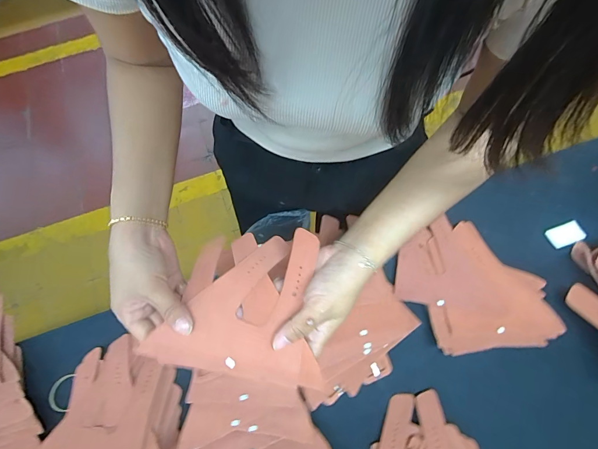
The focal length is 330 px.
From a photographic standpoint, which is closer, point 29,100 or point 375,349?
point 375,349

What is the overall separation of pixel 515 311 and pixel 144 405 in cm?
52.4

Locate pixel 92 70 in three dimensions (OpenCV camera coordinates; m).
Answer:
(-1.117, -0.830, 1.751)

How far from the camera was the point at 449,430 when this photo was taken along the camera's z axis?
413mm

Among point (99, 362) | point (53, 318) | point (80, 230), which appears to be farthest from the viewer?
point (80, 230)

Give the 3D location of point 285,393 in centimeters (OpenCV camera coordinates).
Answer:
(-1.8, 21.8, 41.2)

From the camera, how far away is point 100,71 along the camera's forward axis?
69.79 inches

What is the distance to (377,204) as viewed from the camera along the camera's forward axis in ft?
1.140

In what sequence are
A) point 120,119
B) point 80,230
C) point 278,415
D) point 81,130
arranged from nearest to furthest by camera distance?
point 120,119, point 278,415, point 80,230, point 81,130

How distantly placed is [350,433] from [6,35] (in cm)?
245.3

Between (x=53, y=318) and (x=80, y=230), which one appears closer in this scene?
(x=53, y=318)

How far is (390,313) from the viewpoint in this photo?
477 mm

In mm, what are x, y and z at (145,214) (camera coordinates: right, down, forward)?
(-152, -9, 318)

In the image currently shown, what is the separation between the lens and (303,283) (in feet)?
1.091

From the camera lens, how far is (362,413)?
0.449 metres

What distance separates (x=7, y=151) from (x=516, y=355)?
206.8 cm

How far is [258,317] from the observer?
31.8cm

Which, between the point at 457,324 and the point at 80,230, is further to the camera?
the point at 80,230

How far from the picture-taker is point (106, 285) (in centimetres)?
137.0

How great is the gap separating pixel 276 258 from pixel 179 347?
0.133m

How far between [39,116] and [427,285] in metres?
1.973

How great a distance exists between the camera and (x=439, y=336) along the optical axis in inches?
18.17

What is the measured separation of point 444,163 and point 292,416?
0.341 m
